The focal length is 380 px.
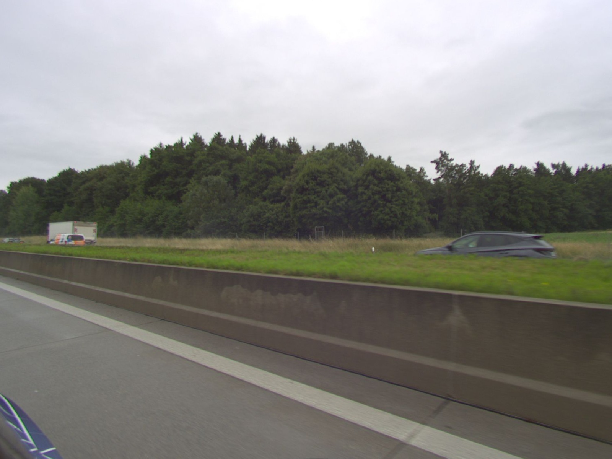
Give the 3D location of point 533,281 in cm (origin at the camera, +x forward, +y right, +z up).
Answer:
(389, 236, -52)

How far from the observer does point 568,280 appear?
3.99m

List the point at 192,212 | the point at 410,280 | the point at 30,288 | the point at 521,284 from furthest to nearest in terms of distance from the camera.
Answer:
1. the point at 192,212
2. the point at 30,288
3. the point at 410,280
4. the point at 521,284

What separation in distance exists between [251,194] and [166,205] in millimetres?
22669

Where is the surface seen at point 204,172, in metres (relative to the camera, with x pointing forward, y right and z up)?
(78.96, -20.81, 11.42)

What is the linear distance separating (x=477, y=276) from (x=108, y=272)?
741 centimetres

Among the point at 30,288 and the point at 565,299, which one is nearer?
the point at 565,299

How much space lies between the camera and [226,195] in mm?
66654

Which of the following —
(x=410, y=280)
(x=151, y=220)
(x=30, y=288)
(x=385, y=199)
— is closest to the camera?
(x=410, y=280)

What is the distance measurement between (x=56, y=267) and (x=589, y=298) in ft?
39.8

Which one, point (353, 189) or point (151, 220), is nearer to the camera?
point (353, 189)

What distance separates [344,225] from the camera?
41827 millimetres

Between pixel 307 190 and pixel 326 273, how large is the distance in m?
37.4

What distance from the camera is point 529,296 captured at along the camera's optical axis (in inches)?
130

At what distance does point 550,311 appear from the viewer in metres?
2.94

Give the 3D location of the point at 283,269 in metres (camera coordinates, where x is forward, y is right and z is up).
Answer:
(5.85, -0.34, -0.59)

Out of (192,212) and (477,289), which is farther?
(192,212)

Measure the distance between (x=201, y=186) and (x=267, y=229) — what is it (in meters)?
29.7

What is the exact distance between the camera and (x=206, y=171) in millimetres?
77320

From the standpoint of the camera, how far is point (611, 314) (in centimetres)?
276

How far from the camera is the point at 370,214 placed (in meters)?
40.7

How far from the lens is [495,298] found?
3.34 meters

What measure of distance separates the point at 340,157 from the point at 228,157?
3099cm
